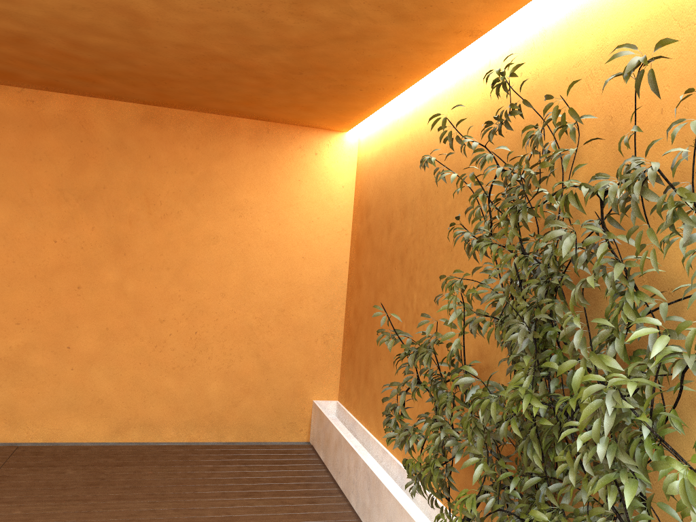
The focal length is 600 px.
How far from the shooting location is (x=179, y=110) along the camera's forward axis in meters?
5.42

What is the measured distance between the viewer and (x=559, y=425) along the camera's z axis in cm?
196

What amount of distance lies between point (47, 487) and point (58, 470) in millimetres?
348

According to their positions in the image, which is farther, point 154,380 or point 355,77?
point 154,380

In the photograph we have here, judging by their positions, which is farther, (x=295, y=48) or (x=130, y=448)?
(x=130, y=448)

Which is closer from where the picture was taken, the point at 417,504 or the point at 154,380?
the point at 417,504

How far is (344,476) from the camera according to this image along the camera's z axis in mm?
4580

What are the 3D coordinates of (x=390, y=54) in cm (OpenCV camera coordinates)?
(25, -122, 356)

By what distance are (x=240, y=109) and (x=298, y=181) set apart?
877mm

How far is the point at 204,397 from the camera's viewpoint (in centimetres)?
553

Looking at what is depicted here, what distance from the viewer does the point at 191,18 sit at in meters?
3.26

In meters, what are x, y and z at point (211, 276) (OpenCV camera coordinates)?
(-1.25, 0.14, 5.52)

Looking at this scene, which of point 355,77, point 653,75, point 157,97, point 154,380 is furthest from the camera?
point 154,380

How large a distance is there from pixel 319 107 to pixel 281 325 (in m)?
2.06

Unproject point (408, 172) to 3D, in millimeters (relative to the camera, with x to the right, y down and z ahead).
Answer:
(449, -655, 4450)

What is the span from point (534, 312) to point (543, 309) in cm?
11

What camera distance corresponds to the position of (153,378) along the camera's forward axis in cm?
541

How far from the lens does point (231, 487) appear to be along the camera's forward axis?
4483 mm

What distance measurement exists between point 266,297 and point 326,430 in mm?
1343

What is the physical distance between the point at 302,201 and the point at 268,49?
7.22 ft

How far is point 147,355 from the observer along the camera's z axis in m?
5.38

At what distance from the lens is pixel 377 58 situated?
3650 mm

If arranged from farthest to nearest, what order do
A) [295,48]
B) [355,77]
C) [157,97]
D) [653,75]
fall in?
[157,97], [355,77], [295,48], [653,75]
